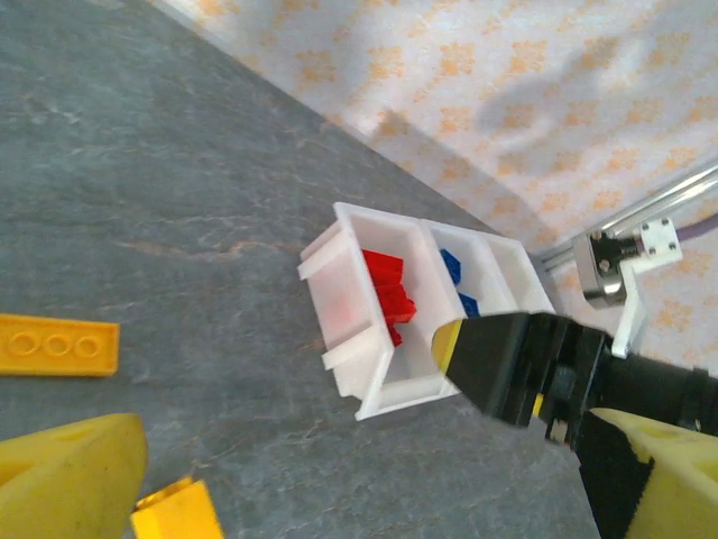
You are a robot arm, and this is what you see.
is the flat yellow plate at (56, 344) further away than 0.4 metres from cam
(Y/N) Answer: N
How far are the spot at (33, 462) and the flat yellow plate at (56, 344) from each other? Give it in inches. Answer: About 8.8 inches, straight-line.
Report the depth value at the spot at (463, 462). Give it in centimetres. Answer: 45.5 centimetres or so.
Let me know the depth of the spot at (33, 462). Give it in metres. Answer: Close to 0.071 metres.
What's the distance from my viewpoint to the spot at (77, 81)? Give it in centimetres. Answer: The spot at (77, 81) sits about 36.9 centimetres away.
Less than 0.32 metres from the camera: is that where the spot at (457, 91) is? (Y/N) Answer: N
